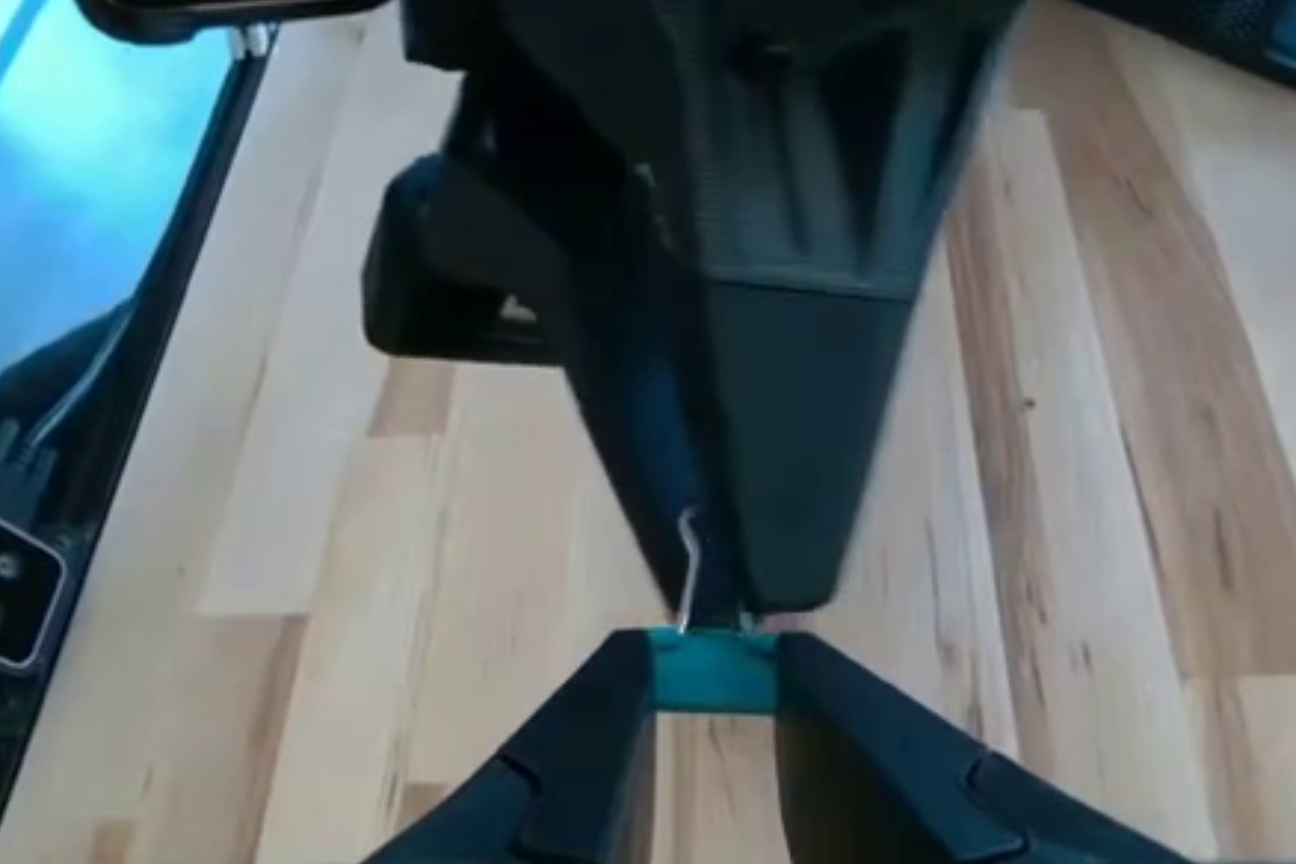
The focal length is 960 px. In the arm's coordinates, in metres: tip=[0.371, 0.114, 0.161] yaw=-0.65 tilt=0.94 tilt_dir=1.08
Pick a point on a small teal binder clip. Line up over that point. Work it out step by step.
Small teal binder clip: at (705, 676)
Spot straight below the gripper: (722, 669)
Offset right in the picture ≈ -0.001 m
Offset up in the picture ≈ -0.003 m
Picture right, in the arm's axes = (cos(yaw), sin(yaw)) = (cos(-0.65), sin(-0.65)) = (0.796, -0.605)
Picture up, in the arm's axes = (-sin(yaw), cos(yaw)) = (0.605, 0.796)
Move = offset right × picture right + offset up × picture up = -0.001 × (0.796, -0.605) + (-0.003) × (0.605, 0.796) = (-0.003, -0.002) m
Target = tip + move = (0.371, 0.114) + (-0.003, -0.002) = (0.368, 0.112) m
Distance to move = √((-0.003)² + (-0.002)²) = 0.004 m
Lined up before moving (within 0.02 m)? 0.004 < 0.02, so yes
